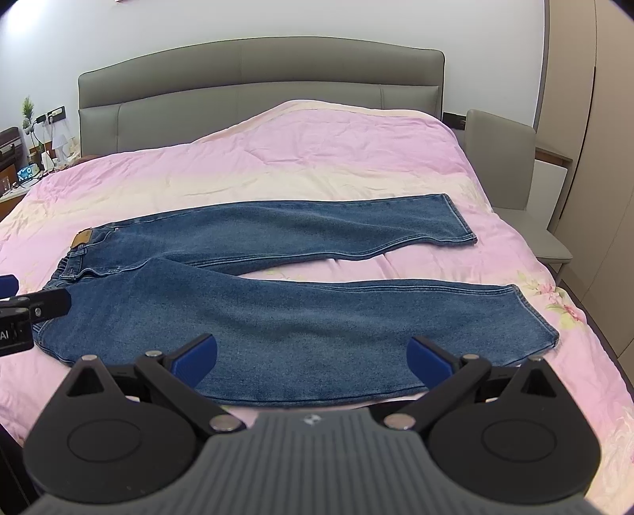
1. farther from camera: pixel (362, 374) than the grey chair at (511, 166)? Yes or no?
no
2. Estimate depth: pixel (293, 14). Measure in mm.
Somewhere near 1071 mm.
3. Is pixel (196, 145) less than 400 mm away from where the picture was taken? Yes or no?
no
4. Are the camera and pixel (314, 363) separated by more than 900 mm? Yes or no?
no
